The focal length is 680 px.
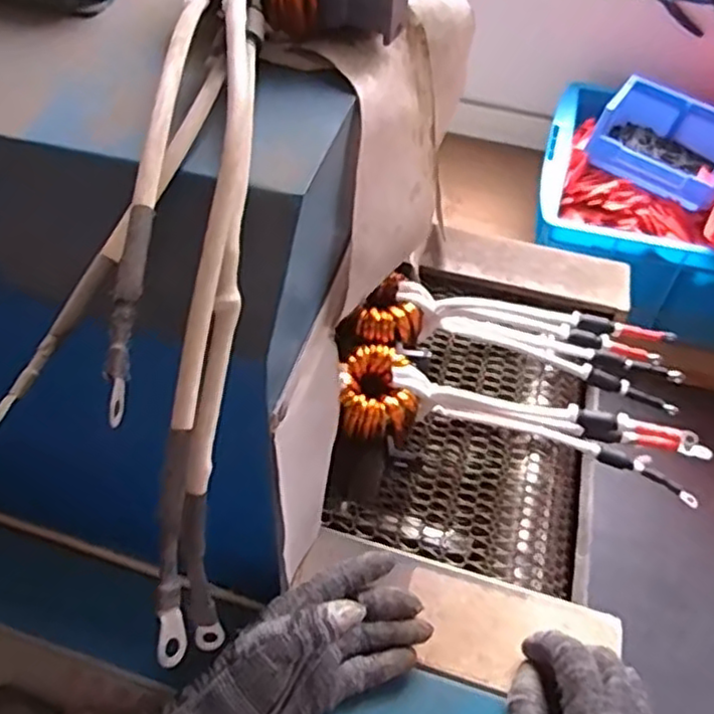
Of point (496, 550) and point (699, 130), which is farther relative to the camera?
point (699, 130)

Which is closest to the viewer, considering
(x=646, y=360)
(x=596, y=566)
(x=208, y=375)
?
(x=208, y=375)

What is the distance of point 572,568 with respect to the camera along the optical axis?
1.970 ft

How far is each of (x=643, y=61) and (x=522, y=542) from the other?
0.872 meters

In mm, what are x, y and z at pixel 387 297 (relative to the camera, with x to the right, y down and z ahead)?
(28, -58, 629)

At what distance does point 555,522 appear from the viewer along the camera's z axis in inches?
22.73

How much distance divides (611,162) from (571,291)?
1.120 feet

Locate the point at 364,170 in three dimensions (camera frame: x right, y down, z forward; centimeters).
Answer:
(0.4, -9.6, 33.6)

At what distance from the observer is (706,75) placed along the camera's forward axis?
1.044m

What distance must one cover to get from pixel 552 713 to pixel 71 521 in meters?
0.356

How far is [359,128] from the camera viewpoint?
32.3cm

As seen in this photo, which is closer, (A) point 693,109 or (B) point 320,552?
(B) point 320,552

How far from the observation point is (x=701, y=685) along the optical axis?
2.177ft

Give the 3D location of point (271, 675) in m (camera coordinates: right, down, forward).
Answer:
(-0.049, 0.178, 0.396)

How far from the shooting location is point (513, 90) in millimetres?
1157

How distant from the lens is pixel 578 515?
628 mm

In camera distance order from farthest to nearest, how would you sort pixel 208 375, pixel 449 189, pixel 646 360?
pixel 449 189 → pixel 646 360 → pixel 208 375

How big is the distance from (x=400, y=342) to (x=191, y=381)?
379 millimetres

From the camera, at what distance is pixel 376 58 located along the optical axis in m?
0.346

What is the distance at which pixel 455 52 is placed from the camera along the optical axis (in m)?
0.432

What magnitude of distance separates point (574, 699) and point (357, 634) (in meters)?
0.133

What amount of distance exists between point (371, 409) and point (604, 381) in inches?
9.96

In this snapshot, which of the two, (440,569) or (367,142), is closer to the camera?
(367,142)
